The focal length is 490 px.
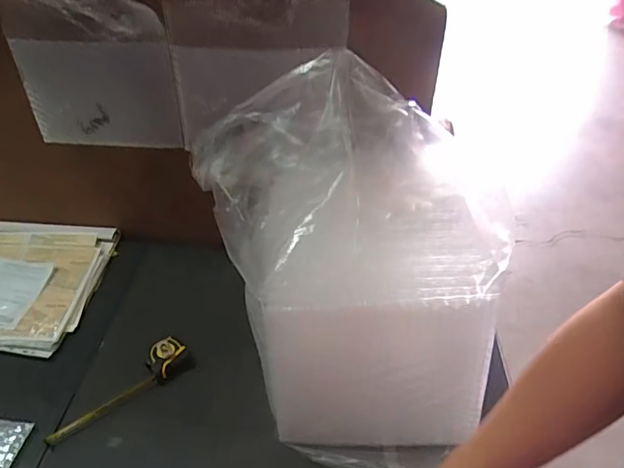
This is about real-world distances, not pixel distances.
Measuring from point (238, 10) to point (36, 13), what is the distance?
0.288 m

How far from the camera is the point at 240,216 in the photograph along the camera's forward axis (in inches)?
27.40

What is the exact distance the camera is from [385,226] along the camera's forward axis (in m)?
0.596

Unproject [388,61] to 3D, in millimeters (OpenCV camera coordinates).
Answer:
(139, -318, 923)

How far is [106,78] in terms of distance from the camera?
0.719m

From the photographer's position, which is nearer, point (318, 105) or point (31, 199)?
point (318, 105)

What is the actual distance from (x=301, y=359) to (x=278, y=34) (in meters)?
0.429

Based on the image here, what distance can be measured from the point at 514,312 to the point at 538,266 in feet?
0.655

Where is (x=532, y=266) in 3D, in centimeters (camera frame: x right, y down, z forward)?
(75.4, 11.2, 176.9)

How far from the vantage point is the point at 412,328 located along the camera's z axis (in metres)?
0.551

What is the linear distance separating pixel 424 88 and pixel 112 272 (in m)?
0.728

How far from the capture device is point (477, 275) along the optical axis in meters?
0.555

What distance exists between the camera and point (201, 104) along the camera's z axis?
75.0cm

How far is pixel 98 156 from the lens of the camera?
0.828 m

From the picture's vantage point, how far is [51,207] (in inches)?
36.58

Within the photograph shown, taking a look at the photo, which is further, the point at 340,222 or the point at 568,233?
the point at 568,233

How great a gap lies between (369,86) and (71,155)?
54.1 centimetres

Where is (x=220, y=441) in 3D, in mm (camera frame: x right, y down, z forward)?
(-123, 277, 652)

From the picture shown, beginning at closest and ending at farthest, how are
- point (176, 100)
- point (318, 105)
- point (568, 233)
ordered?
point (318, 105) → point (176, 100) → point (568, 233)

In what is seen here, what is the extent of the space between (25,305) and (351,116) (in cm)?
62.9

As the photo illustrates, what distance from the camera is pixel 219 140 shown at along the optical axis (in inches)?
27.32

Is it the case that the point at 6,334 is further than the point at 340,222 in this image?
Yes

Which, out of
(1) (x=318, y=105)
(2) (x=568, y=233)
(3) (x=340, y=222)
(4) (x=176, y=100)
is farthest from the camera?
(2) (x=568, y=233)
